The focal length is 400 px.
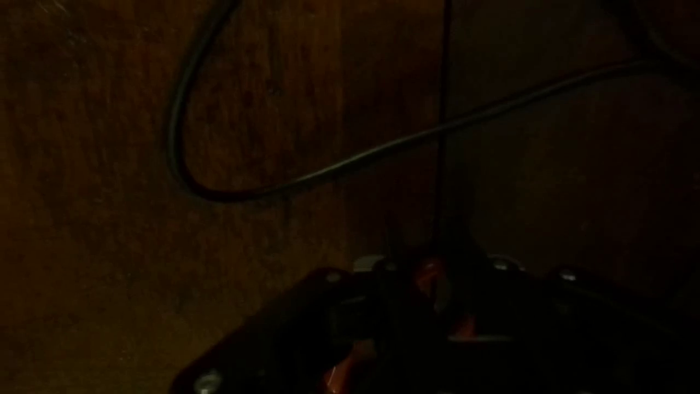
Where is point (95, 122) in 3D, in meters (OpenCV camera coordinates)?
(-0.097, -0.029, 0.151)

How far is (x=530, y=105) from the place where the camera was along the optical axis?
0.508 feet

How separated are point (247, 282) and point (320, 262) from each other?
0.109ft

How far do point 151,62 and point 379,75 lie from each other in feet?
0.272

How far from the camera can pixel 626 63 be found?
152 mm

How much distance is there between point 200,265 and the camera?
6.74 inches

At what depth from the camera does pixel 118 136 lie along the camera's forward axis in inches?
6.03

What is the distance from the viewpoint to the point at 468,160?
6.32 inches

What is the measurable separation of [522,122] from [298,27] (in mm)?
92

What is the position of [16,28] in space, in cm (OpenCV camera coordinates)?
(-11.7, -6.0, 14.0)

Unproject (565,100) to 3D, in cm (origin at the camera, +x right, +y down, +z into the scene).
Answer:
(8.2, -3.8, 15.5)

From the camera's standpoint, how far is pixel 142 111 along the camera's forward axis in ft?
0.493

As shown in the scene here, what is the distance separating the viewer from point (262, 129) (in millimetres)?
154

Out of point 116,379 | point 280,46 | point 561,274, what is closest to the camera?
point 561,274

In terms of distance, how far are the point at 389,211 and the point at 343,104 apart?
0.047 m

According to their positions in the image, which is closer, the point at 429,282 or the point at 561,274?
the point at 561,274

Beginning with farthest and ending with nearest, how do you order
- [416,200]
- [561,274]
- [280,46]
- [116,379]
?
[116,379] → [416,200] → [280,46] → [561,274]

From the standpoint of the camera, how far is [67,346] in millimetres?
184

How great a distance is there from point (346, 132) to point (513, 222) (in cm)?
8.0

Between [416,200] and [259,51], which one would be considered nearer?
[259,51]

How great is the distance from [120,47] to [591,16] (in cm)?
17.0

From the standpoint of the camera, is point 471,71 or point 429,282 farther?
point 429,282

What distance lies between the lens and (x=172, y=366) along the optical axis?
0.188m
